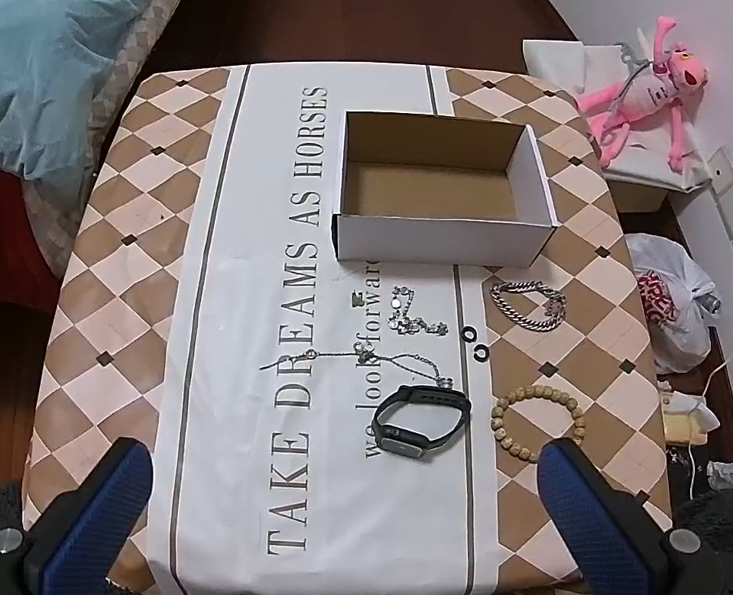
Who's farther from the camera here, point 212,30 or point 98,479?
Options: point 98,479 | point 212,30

point 212,30

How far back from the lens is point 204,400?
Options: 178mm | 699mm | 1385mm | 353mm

353mm

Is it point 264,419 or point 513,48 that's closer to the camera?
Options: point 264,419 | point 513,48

point 264,419

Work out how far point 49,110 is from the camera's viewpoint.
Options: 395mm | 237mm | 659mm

395mm

